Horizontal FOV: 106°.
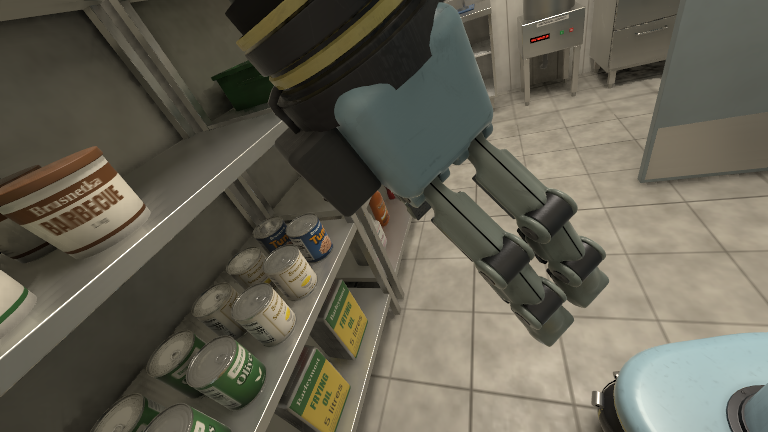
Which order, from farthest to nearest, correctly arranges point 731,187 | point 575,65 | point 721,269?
point 575,65 > point 731,187 > point 721,269

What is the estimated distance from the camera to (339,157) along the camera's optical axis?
0.352 feet

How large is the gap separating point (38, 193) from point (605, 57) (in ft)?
9.913

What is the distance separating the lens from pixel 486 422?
0.911 m

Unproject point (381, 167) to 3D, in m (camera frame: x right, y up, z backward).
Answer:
(-0.001, 0.017, -0.101)

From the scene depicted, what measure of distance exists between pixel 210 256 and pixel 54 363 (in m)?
0.417

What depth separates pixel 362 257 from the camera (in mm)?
1338

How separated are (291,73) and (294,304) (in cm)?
77.2

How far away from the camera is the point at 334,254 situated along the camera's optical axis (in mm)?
884

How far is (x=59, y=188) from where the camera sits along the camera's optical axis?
1.194 feet

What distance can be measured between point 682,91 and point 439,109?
1.652 meters

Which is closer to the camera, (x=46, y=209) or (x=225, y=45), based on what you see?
(x=46, y=209)

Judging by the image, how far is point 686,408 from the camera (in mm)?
612

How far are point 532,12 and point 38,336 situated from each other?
284.4cm

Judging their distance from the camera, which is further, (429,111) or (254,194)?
(254,194)

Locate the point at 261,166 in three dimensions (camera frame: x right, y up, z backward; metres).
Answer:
(-0.516, 0.209, -1.225)

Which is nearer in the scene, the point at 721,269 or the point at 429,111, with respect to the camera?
the point at 429,111

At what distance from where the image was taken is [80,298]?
34.4 centimetres

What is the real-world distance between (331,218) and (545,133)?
1.625m

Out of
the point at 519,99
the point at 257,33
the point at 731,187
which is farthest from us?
the point at 519,99

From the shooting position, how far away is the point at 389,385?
108.7cm

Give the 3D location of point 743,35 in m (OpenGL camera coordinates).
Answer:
(1.259, 0.632, -1.019)

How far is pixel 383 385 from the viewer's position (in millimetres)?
1094
